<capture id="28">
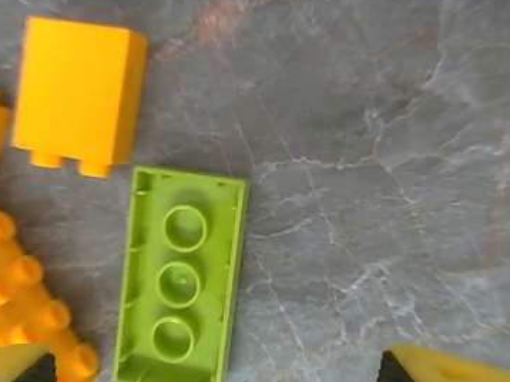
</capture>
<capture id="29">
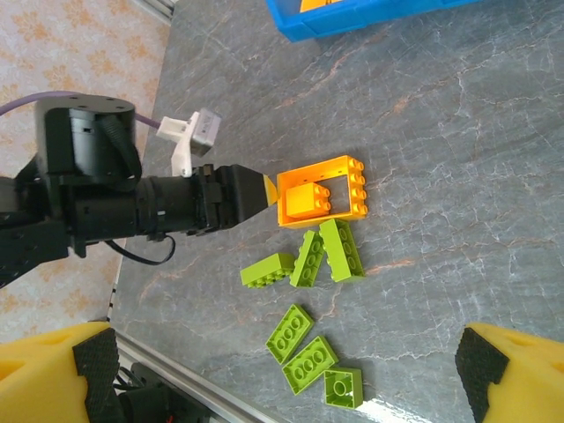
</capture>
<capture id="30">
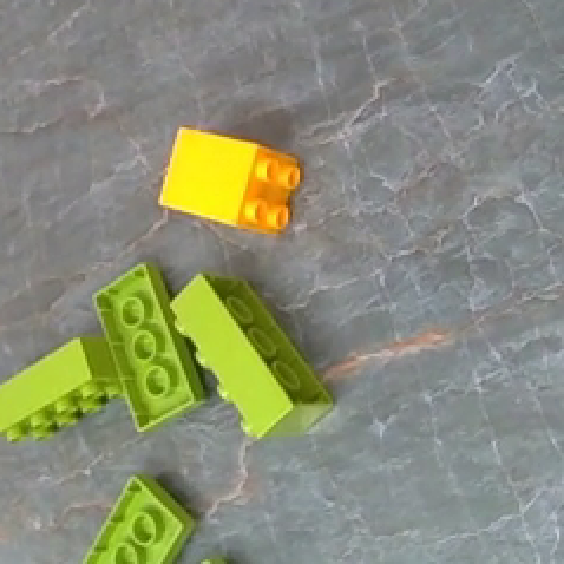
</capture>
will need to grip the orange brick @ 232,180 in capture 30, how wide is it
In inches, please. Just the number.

1.3

